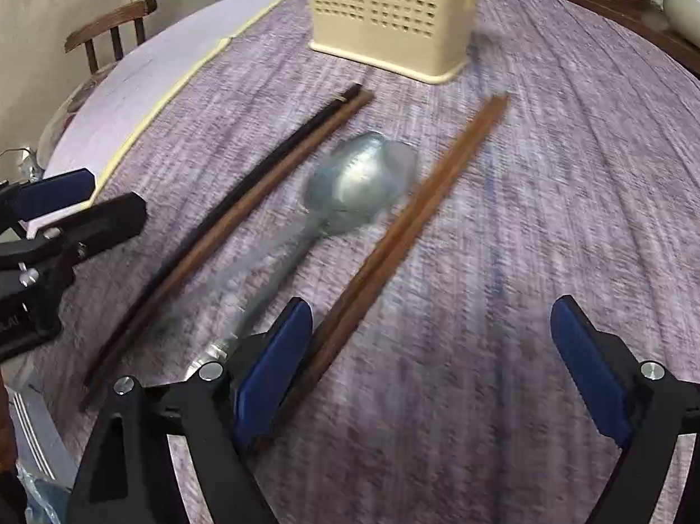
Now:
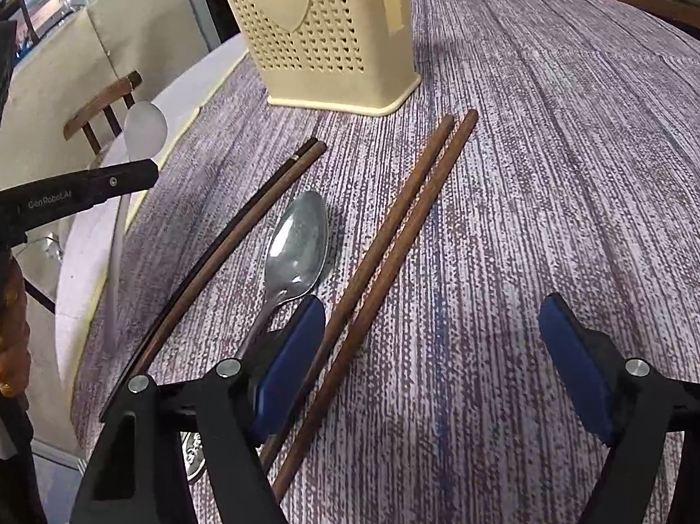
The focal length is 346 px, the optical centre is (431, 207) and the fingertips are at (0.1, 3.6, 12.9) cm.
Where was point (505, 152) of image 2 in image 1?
[550, 142]
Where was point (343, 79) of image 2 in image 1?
[404, 40]
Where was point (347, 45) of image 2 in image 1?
[422, 8]
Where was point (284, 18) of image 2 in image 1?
out of view
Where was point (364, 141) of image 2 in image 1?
[416, 102]
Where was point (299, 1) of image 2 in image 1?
out of view
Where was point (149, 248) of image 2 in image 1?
[161, 163]
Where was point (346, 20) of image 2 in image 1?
out of view
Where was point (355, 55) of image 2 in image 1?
[426, 19]
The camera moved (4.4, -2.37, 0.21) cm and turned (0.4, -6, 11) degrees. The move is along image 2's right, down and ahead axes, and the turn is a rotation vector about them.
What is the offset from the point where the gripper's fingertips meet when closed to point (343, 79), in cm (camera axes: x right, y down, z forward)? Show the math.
In image 1: (404, 40)
Lens distortion: large, but it has little effect on this depth
With the camera's turn undone = (404, 40) rotated by (-0.4, 6, -11) degrees = (409, 49)
Shift in x = 409 - 343 = 66 px
Pixels from centre = 409 - 431 = -22 px
Depth = (focal length × move right - pixels from centre × move ahead) / shift = (346 × 4.4 - (-22) × 0.21) / 66 = (1522.4 - (-4.62)) / 66 = 1527.02 / 66 = 23.1 cm
Right of the camera ≈ -6.3 cm
Down from the camera ≈ -9.1 cm
Offset = (right, down, depth) - fingertips = (-6.3, -9.1, 23.1) - (0.1, 3.6, 12.9) = (-6.4, -12.7, 10.2) cm
Would closing now pinch that exact spot? no
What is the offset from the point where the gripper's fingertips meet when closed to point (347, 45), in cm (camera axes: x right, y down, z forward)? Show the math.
In image 1: (422, 8)
Lens distortion: large, but it has little effect on this depth
With the camera's turn undone = (422, 8) rotated by (-0.4, 6, -11) degrees = (421, 14)
Shift in x = 421 - 347 = 74 px
Pixels from centre = 421 - 431 = -10 px
Depth = (focal length × move right - pixels from centre × move ahead) / shift = (346 × 4.4 - (-10) × 0.21) / 74 = (1522.4 - (-2.1)) / 74 = 1524.5 / 74 = 20.6 cm
Right of the camera ≈ -5.5 cm
Down from the camera ≈ -10.7 cm
Offset = (right, down, depth) - fingertips = (-5.5, -10.7, 20.6) - (0.1, 3.6, 12.9) = (-5.6, -14.3, 7.7) cm
Would closing now pinch that exact spot? no
